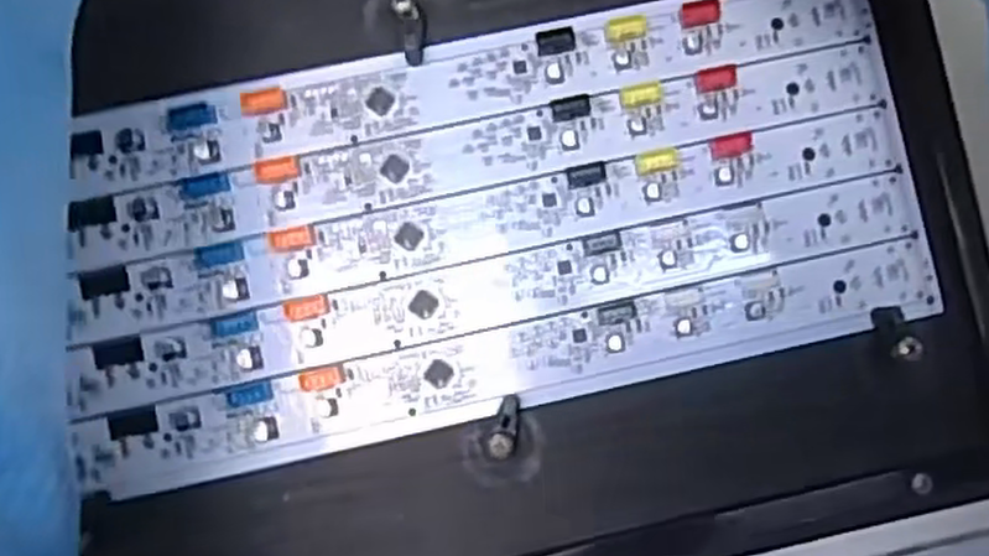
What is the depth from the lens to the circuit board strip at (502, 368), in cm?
28.7
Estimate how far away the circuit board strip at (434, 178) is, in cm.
28.9
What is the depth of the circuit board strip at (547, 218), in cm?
28.7
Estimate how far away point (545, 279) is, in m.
0.285
